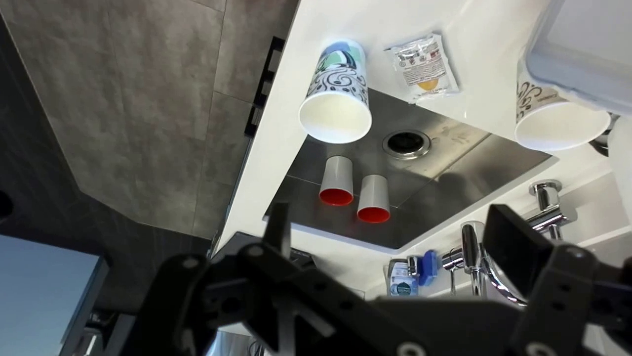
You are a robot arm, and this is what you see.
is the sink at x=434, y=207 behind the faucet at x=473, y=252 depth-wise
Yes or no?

yes

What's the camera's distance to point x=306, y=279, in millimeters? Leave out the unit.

94

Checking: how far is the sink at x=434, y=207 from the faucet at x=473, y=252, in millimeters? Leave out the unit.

182

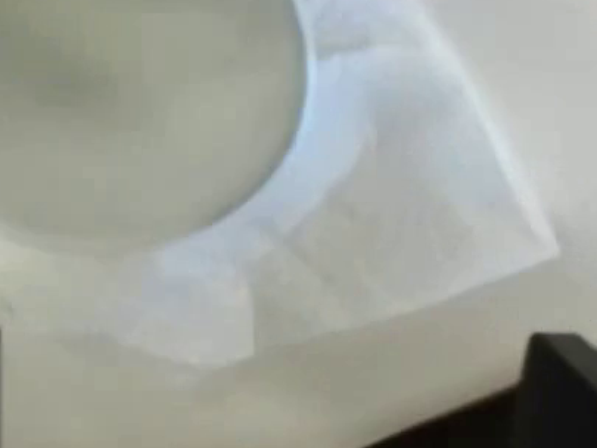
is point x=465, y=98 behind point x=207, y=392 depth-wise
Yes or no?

no

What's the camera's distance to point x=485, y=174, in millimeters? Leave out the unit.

354

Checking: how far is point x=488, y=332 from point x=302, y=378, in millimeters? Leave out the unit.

69

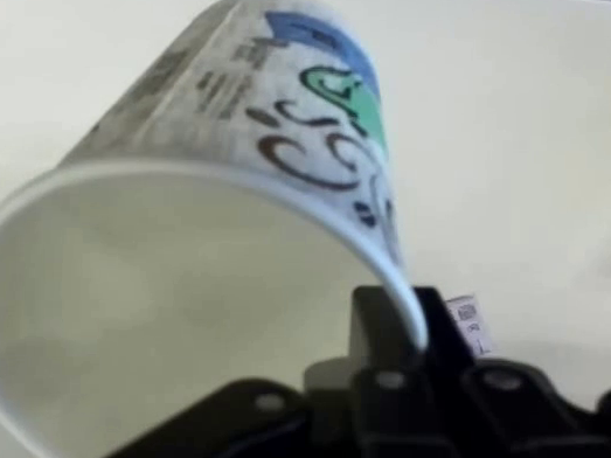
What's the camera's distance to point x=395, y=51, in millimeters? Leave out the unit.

532

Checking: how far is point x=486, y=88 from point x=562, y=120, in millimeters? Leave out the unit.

57

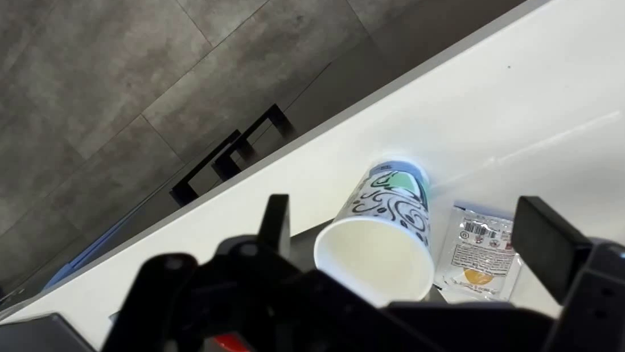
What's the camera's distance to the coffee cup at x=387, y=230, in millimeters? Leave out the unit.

294

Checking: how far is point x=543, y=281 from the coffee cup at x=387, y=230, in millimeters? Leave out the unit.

158

